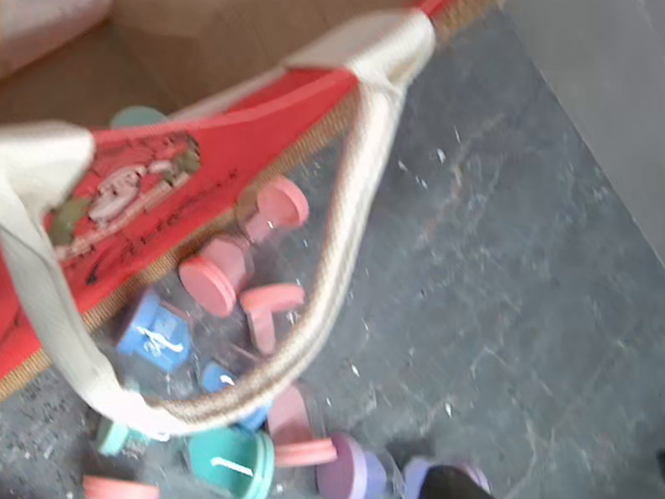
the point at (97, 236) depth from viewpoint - 0.21 meters
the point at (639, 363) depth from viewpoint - 0.61 meters
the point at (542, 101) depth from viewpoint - 0.67 meters
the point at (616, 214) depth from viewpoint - 0.67 meters
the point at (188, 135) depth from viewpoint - 0.16 meters
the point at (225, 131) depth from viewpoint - 0.18 meters
